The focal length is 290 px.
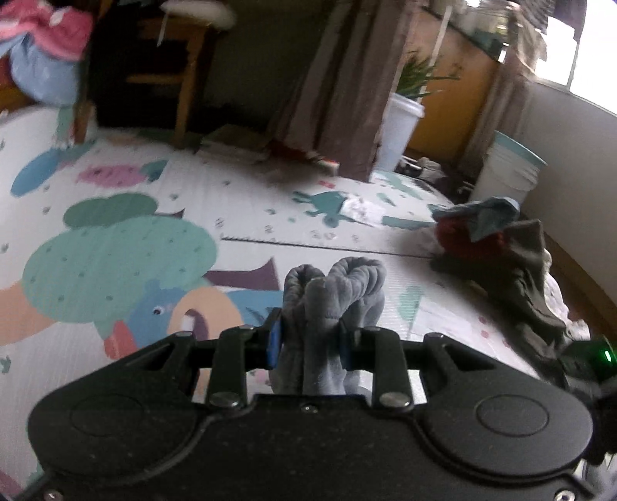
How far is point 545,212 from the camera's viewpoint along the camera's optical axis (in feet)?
4.255

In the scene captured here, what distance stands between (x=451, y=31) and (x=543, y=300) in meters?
1.550

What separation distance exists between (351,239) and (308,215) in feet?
0.393

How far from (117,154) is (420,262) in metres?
0.885

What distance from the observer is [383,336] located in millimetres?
94

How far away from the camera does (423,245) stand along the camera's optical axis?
2.411ft

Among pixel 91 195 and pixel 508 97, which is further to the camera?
pixel 508 97

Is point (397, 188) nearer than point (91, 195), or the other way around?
point (91, 195)

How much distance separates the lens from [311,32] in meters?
0.976

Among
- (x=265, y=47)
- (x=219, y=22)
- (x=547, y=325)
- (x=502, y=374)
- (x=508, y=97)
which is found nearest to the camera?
(x=502, y=374)

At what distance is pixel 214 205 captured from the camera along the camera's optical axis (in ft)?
1.948

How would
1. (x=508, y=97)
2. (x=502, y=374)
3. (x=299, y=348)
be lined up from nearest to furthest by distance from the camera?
(x=502, y=374)
(x=299, y=348)
(x=508, y=97)

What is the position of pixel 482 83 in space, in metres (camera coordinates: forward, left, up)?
(1.411, -1.140, 1.098)

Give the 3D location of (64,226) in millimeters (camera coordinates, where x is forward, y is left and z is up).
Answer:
(384, 451, 41)

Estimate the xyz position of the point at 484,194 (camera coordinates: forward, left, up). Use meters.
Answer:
(1.313, -0.926, 0.289)

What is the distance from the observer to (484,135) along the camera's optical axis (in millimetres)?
1554

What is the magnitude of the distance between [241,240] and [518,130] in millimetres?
1895

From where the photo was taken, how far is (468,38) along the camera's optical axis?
1.202m

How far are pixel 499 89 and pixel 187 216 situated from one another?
2.013 meters

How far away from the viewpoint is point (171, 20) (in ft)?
1.809

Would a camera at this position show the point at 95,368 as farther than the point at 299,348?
Yes

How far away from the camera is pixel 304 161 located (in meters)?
1.012

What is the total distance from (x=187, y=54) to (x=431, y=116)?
55.24 inches
